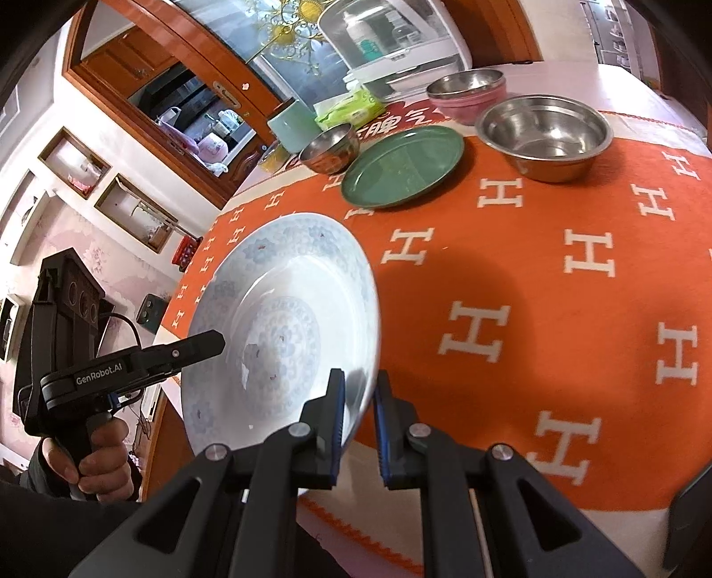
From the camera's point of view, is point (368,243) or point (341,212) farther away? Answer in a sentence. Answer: Point (341,212) is farther.
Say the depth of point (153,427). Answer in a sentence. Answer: It's roughly 1.177 metres from the lens.
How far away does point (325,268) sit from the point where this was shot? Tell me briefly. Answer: 0.155 metres, roughly.
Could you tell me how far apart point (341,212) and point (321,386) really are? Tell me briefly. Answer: Approximately 0.272 metres.
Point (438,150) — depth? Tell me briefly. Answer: 0.298 metres.
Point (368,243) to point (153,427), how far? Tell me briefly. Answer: Estimated: 1.716 metres.
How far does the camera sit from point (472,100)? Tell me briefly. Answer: 0.245 metres or so.
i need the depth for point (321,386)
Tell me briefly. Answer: About 0.137 metres.
